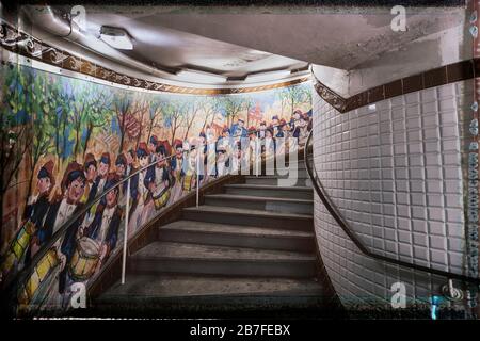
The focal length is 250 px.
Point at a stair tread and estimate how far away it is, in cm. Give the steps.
Pixel: (209, 287)
Endpoints: (100, 297), (322, 287)
Size in pixels = √((322 − 100)² + (297 − 287)²) = 222 px
Physical size ≈ 150.9 cm
Distance = focal length × physical size / size in pixels = 250 × 150.9 / 222 = 169.9 cm
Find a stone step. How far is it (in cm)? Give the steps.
Pixel: (214, 297)
Endpoints: (97, 297), (332, 299)
Size in pixels = √((332 − 97)² + (299 − 297)²) = 235 px
Physical size ≈ 136.5 cm
Distance = focal length × physical size / size in pixels = 250 × 136.5 / 235 = 145.2 cm
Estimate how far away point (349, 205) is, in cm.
143.5
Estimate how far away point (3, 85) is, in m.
1.261
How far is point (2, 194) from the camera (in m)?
1.289
